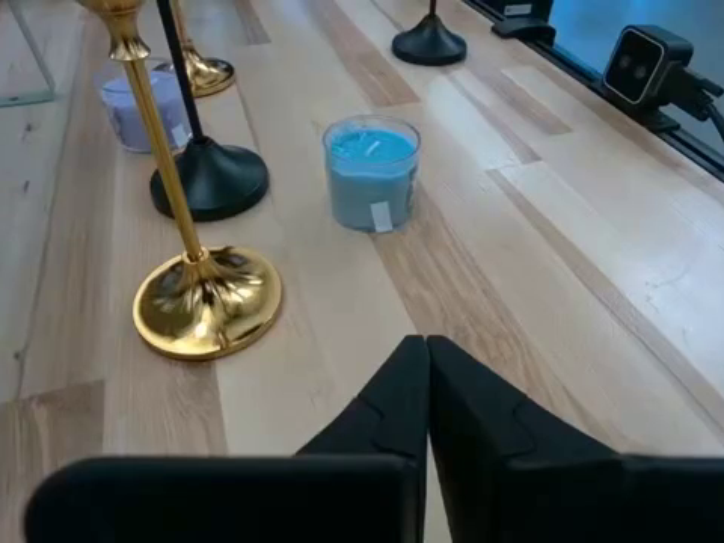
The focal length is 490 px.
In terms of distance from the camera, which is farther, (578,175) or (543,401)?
(578,175)

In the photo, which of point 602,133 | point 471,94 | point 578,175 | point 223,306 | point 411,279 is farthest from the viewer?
point 471,94

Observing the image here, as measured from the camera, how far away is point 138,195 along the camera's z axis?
309mm

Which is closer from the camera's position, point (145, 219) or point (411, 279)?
point (411, 279)

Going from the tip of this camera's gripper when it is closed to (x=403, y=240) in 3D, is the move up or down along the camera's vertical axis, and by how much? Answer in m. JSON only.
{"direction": "up", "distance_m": 0.038}

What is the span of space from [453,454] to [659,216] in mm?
277

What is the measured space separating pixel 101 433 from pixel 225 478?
0.635 ft

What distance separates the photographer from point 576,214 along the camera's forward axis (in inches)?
11.52

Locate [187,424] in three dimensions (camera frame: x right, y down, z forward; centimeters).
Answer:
(-7.0, 6.2, 20.0)

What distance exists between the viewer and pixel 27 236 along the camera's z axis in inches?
11.13

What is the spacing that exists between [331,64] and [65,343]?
33.0 cm

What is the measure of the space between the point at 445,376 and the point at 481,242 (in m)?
0.20

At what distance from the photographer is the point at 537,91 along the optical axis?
408mm

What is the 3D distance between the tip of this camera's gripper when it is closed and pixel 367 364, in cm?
11.3

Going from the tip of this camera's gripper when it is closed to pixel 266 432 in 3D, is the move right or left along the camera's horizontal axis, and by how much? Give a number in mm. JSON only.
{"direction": "left", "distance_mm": 53}

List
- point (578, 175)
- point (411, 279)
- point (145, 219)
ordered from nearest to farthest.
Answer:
point (411, 279) < point (145, 219) < point (578, 175)

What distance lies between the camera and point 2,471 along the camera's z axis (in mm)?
187

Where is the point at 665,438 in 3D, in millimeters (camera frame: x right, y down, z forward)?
(123, 68, 191)

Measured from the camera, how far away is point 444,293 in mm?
249

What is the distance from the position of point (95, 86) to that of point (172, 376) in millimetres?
316

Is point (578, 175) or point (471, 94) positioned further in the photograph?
point (471, 94)

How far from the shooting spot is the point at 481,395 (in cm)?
7.4

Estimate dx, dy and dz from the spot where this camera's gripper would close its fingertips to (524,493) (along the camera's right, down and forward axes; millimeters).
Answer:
(2, 3, -58)

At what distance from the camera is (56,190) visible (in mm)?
313

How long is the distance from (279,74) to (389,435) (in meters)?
0.42

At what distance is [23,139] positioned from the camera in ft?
1.17

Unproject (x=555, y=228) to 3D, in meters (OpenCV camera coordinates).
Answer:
(0.115, -0.025, 0.284)
